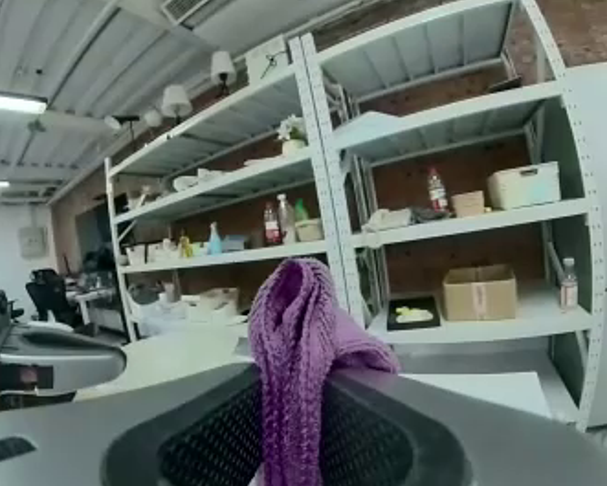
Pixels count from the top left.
How far back from the lens is the point at (123,248) (feet)? 7.1 ft.
How far back from the lens is the point at (208,8) (feet)? 4.7 ft.
How far back from the lens is the point at (68,162) (feet)? 12.1 ft.
How far back from the lens is the point at (508,136) (feet)? 4.3 ft.
How far back from the lens is the point at (241,109) (feet)? 4.9 ft.
How far back from the lens is the point at (446,246) (feet)? 5.1 ft.
